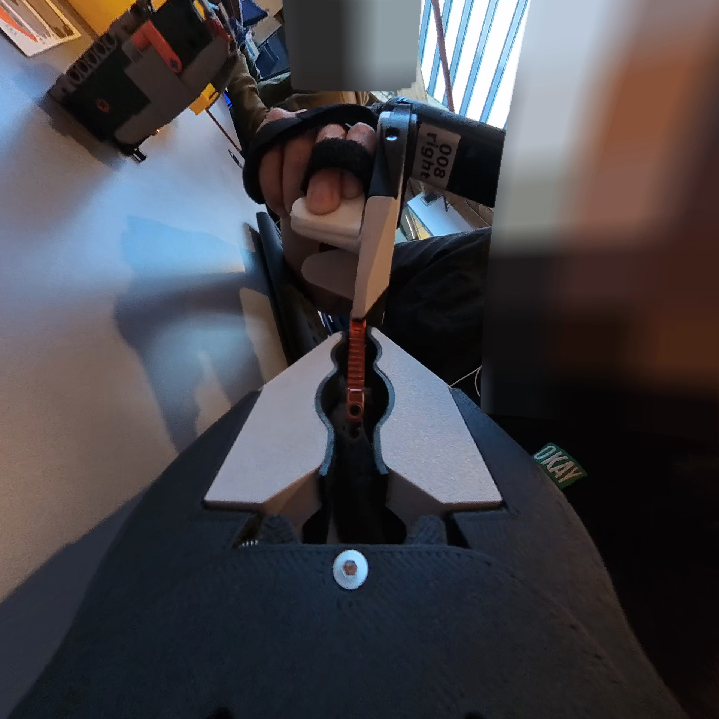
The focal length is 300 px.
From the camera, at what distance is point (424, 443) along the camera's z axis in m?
0.077

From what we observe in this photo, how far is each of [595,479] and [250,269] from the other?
387 millimetres

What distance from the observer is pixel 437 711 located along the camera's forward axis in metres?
0.037

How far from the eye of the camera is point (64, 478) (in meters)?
0.100

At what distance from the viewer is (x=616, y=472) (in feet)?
0.794

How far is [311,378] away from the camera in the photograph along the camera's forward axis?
101mm

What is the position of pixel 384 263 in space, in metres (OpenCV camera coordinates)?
(0.012, -0.049, 0.153)

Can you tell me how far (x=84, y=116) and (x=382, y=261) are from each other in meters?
0.234

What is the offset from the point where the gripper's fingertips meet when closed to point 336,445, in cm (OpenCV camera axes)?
(-1.9, 8.7, 10.2)

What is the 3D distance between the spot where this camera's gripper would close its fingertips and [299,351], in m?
0.160

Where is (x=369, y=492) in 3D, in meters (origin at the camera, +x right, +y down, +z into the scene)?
(0.008, 0.113, 0.258)

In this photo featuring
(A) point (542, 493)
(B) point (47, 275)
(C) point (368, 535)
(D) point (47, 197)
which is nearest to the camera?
(A) point (542, 493)

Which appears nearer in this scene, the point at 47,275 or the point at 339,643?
the point at 339,643

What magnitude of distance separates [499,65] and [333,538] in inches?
265.49

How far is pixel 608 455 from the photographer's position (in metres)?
0.248

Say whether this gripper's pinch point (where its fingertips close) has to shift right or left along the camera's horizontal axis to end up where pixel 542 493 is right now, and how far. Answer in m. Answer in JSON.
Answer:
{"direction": "right", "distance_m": 0.040}

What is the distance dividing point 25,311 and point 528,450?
0.348 meters

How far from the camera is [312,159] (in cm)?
16.1

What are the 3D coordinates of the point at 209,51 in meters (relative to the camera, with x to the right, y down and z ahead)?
(-0.097, -0.200, 0.196)

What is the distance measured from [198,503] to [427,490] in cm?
4.9

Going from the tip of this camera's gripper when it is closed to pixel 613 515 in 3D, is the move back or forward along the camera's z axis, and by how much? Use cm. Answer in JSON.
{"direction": "forward", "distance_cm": 8.2}

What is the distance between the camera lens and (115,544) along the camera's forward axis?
0.058 m

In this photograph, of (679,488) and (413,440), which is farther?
(679,488)

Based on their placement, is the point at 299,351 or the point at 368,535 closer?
the point at 368,535

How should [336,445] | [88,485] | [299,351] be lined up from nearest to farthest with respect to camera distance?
[88,485] < [336,445] < [299,351]

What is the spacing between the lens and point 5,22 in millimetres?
188

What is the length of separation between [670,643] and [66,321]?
39.4 cm
